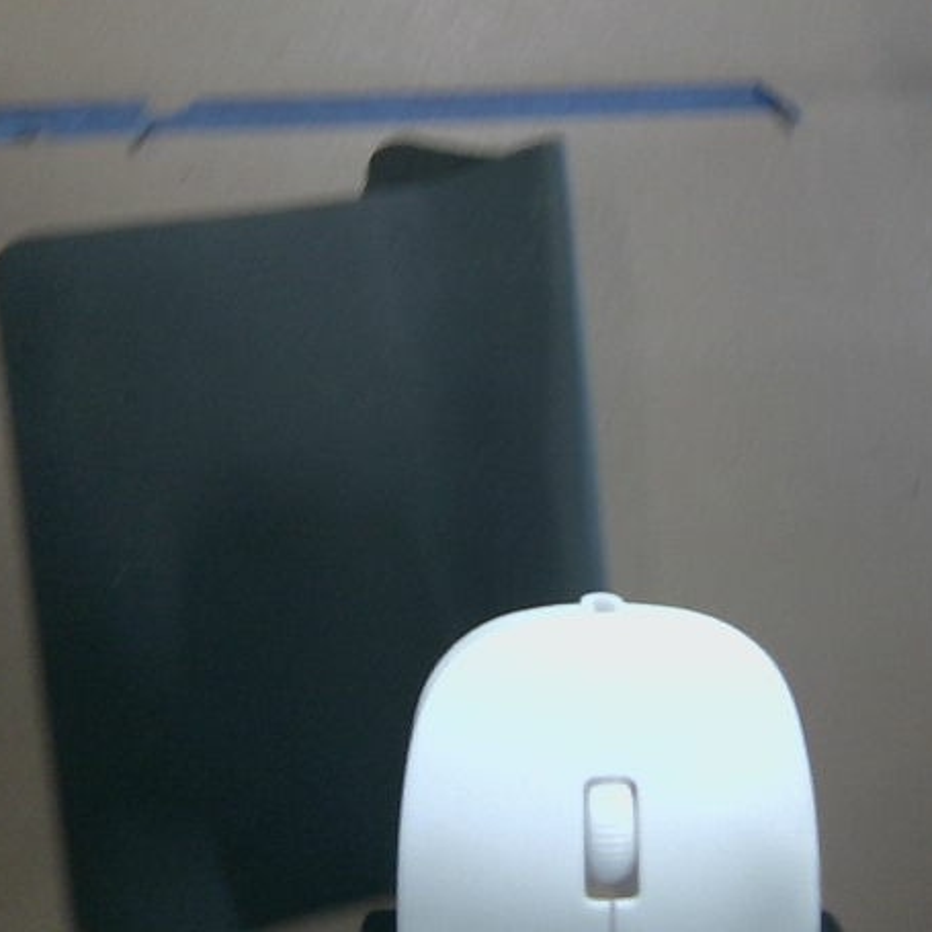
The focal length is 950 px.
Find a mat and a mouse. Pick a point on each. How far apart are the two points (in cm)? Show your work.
Mat: pixel (287, 564), depth ≈ 21.8 cm
Mouse: pixel (605, 771), depth ≈ 12.2 cm
Difference in the image plane ≈ 6.7 cm
Depth difference = 21.8 − 12.2 = 9.6 cm
Straight-line distance = √(difference in the image plane² + depth difference²) = √(6.7² + 9.6²) = 11.7 cm
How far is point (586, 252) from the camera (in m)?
0.266
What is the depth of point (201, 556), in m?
0.215
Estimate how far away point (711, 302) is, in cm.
27.1
